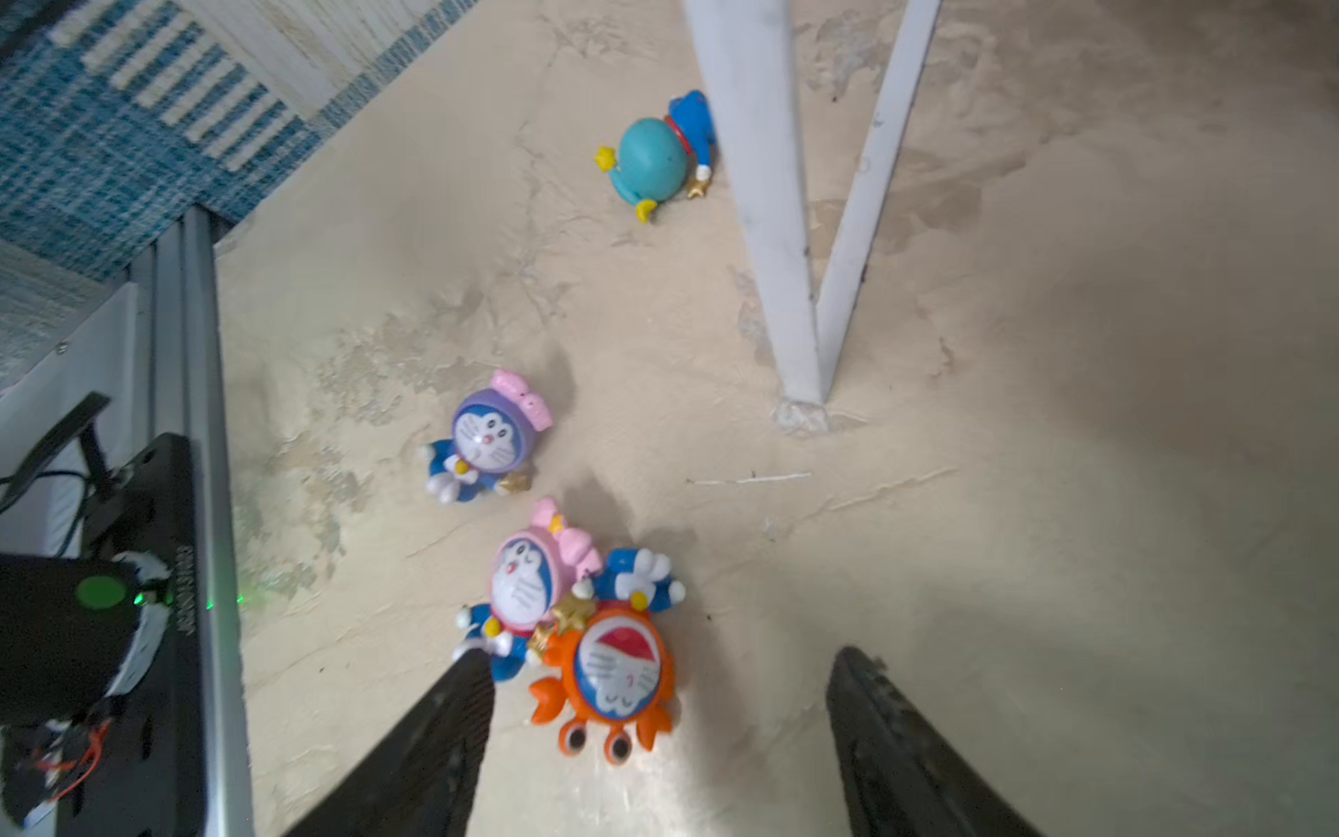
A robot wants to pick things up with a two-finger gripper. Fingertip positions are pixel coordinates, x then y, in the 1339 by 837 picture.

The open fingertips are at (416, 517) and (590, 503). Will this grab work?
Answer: No

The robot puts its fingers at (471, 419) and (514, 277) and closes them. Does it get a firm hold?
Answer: No

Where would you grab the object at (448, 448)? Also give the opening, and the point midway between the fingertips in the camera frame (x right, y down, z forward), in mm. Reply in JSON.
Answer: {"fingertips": [[462, 543], [547, 361]], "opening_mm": 72, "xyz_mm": [-60, 13, 182]}

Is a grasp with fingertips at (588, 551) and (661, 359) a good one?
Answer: No

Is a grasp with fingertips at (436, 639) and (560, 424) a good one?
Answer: No

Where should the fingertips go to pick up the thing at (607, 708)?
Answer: [[537, 727], [630, 508]]

